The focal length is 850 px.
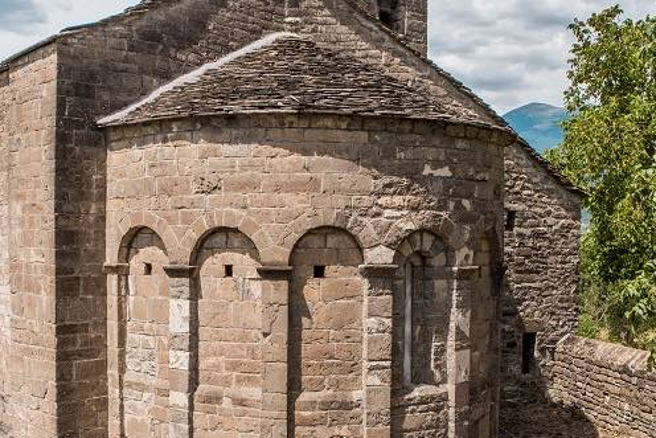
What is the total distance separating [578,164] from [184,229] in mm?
15561

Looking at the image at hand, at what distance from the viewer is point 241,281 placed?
38.0 ft

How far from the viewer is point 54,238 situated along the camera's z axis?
12391mm

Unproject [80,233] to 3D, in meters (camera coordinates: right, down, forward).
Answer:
(-3.75, 0.22, 12.65)

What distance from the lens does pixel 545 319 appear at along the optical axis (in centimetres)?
1959

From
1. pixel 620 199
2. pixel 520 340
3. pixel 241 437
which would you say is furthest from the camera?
pixel 620 199

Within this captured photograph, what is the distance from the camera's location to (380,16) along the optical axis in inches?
791

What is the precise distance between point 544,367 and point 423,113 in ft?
31.6

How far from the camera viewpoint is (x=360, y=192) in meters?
11.7

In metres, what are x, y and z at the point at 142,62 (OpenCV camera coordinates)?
(-2.89, -2.40, 13.23)

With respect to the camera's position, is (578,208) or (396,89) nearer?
(396,89)

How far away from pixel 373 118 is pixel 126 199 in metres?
3.85

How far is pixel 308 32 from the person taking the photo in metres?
15.1

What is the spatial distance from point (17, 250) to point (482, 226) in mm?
7277

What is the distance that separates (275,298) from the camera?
11.4 metres

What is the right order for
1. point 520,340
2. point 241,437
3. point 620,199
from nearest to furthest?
point 241,437 < point 520,340 < point 620,199

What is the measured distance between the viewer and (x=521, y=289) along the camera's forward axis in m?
19.3

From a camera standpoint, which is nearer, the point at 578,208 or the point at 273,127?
the point at 273,127

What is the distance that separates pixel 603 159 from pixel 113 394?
627 inches

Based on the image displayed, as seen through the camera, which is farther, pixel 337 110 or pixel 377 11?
pixel 377 11

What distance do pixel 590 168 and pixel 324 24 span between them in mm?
11545

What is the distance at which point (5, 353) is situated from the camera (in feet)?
47.7

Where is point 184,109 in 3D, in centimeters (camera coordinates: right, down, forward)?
(-199, -151, 1179)
